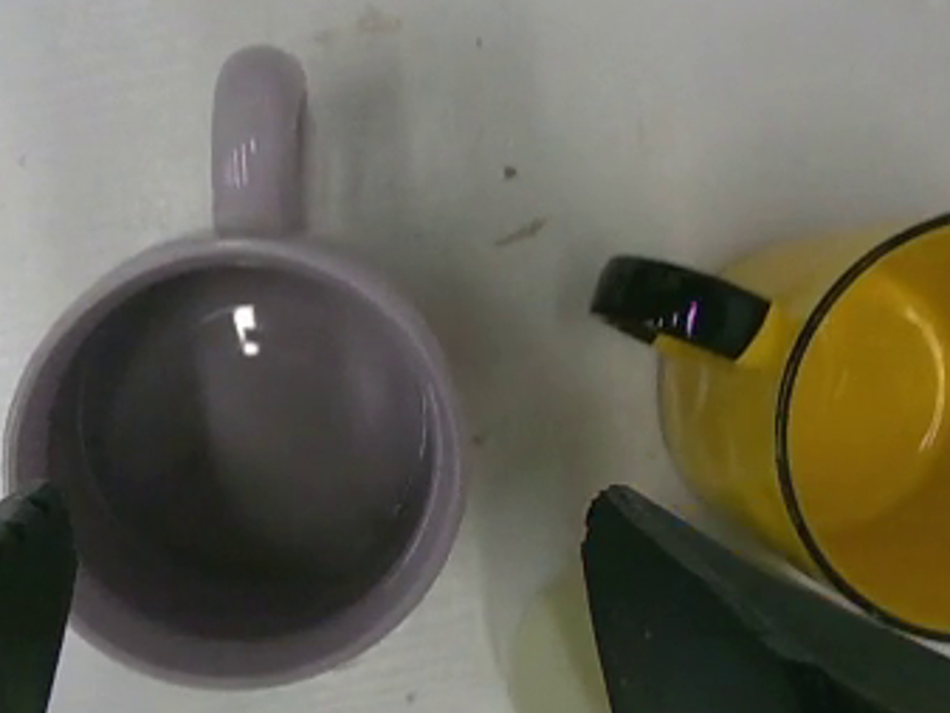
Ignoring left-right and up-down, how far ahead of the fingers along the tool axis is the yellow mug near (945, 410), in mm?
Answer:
about 98mm
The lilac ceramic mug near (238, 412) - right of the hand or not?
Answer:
no
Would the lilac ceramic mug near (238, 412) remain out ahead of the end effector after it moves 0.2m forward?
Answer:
no
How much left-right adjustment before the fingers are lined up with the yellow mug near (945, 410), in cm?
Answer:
right: 16.4cm
